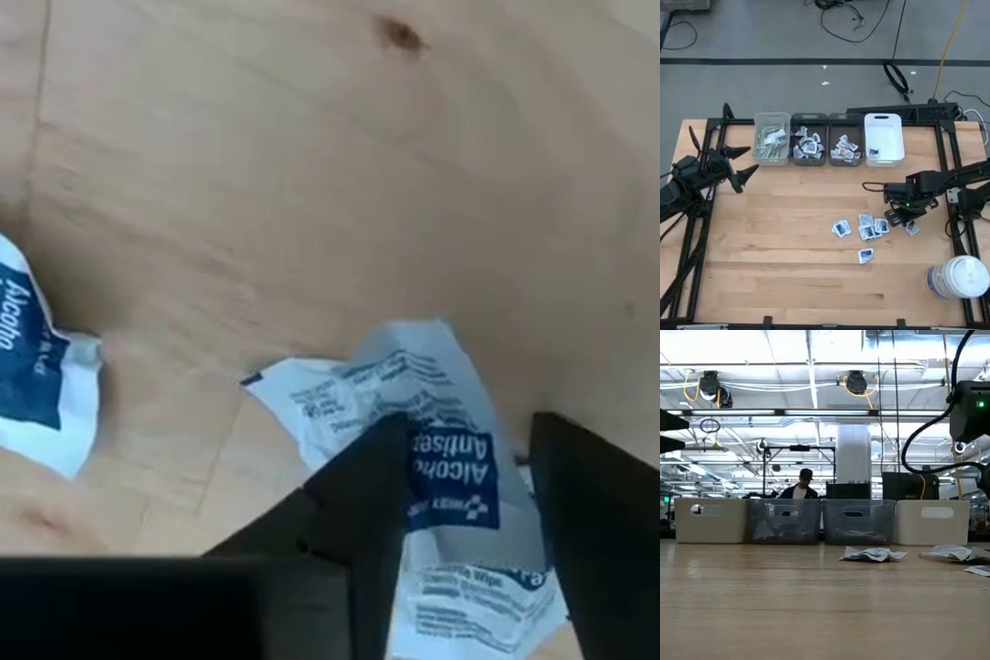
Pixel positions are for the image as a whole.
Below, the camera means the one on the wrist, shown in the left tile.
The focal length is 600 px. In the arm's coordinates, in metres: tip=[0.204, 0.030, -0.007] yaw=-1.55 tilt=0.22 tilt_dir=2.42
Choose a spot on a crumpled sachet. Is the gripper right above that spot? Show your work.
Crumpled sachet: at (435, 481)
Going straight down, the gripper lands at: (465, 433)
Offset right in the picture ≈ -0.004 m
Offset up in the picture ≈ -0.005 m
Picture right, in the arm's axes = (cos(yaw), sin(yaw)) = (cos(-1.55), sin(-1.55)) = (0.021, -1.000)
Picture up, in the arm's axes = (-sin(yaw), cos(yaw)) = (1.000, 0.021)
Move = offset right × picture right + offset up × picture up = -0.004 × (0.021, -1.000) + (-0.005) × (1.000, 0.021) = (-0.005, 0.004) m
New position = tip + move = (0.204, 0.030) + (-0.005, 0.004) = (0.199, 0.034) m
Length of the move = √((-0.005)² + 0.004²) = 0.006 m
Lined up (within 0.02 m)? 0.006 < 0.02, so yes
